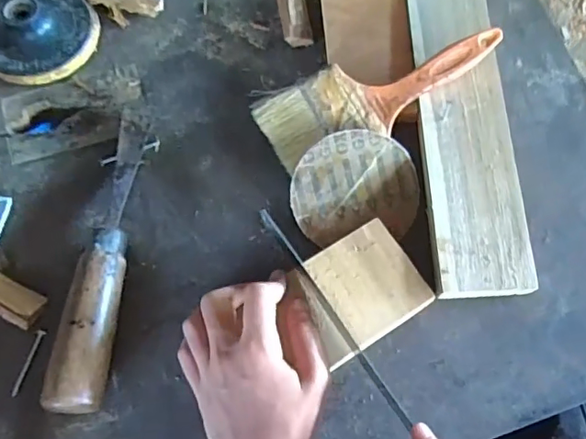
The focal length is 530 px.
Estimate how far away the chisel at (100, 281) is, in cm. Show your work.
Edge pixels: (140, 124), (67, 413)
Physical span across the view: about 20.2 cm
Apparent span = sqrt((140 - 67)^2 + (413 - 124)^2) = 298 px
Distance from the camera = focal length * physical span / apparent span = 530 * 20.2 / 298 = 35.9 cm
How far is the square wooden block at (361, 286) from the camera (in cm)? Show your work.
Edge pixels: (322, 355), (427, 283)
Physical span across the view: about 8.6 cm
Apparent span = sqrt((427 - 322)^2 + (355 - 283)^2) = 127 px
Distance from the camera = focal length * physical span / apparent span = 530 * 8.6 / 127 = 35.9 cm
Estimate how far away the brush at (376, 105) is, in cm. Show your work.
Edge pixels: (260, 131), (502, 39)
Physical span across the view: about 19.4 cm
Apparent span = sqrt((502 - 260)^2 + (131 - 39)^2) = 259 px
Distance from the camera = focal length * physical span / apparent span = 530 * 19.4 / 259 = 39.7 cm
